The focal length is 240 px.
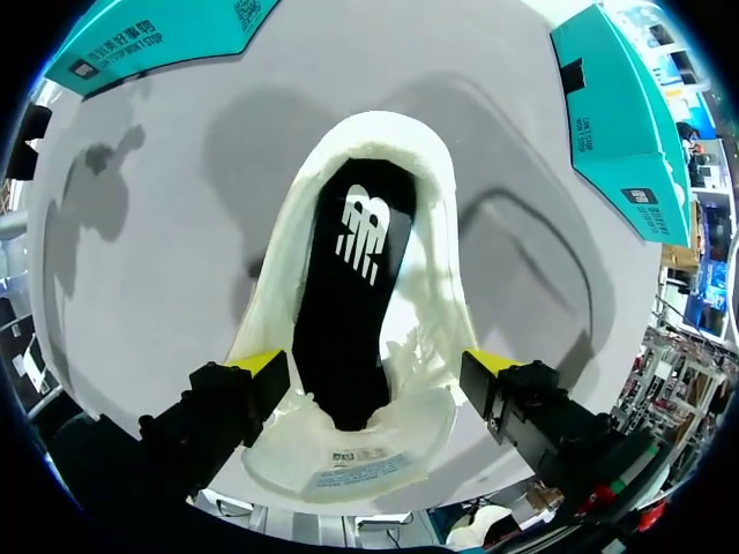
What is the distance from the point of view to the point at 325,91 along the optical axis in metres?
0.169

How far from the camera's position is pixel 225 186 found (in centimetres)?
16.8

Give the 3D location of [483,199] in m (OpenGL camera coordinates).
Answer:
(0.099, 0.061, -0.204)

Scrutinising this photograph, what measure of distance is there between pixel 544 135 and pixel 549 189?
0.224 feet

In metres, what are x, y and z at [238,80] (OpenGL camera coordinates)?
(-0.127, 0.172, -0.152)

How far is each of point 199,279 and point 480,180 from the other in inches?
10.54

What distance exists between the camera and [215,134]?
158mm

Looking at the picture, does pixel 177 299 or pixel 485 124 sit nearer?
pixel 177 299

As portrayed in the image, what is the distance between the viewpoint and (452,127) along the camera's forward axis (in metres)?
0.190

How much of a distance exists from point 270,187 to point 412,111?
5.40 inches

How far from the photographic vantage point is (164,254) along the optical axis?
164 mm

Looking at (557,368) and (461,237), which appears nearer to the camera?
(461,237)

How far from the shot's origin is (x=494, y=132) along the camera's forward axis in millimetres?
197

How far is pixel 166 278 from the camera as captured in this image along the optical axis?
6.57 inches

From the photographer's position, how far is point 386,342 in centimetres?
16.2

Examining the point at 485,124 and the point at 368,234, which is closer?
the point at 368,234

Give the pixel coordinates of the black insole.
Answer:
(348, 290)

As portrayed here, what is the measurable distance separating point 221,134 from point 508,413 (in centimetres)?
26.0
